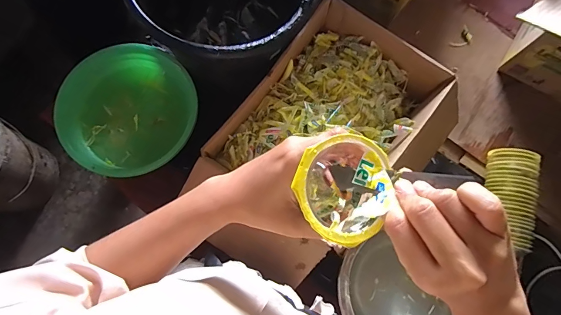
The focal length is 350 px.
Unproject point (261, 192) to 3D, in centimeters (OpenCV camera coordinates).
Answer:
(-1.5, 2.7, 26.7)

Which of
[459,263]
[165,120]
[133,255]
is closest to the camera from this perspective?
[459,263]

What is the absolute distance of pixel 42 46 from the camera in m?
1.26

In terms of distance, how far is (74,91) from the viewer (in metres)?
0.58

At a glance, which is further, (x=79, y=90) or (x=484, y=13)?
(x=484, y=13)

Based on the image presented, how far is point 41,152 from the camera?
117.9 cm

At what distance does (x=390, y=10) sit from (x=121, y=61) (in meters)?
0.51

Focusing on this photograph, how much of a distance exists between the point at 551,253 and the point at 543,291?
0.07 meters

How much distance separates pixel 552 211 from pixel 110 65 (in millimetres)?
856

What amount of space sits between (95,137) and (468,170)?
0.68 m

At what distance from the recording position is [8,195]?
102.8 centimetres

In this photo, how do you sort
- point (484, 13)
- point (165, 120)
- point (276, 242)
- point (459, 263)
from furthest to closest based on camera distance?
point (484, 13) → point (165, 120) → point (276, 242) → point (459, 263)

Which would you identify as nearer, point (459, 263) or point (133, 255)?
point (459, 263)

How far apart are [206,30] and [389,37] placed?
0.31 meters

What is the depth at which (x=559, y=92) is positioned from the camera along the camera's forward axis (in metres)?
0.70

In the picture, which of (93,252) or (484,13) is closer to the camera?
(93,252)

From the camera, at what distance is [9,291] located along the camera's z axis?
0.25 m

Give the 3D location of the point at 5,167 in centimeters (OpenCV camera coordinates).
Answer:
(-80.2, 2.9, 95.0)

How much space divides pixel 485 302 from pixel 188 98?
49.9cm

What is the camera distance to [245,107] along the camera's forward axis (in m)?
0.54

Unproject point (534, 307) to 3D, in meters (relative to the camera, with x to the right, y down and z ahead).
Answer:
(0.415, 0.247, 0.607)

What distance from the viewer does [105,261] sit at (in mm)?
313

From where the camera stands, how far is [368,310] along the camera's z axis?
586mm
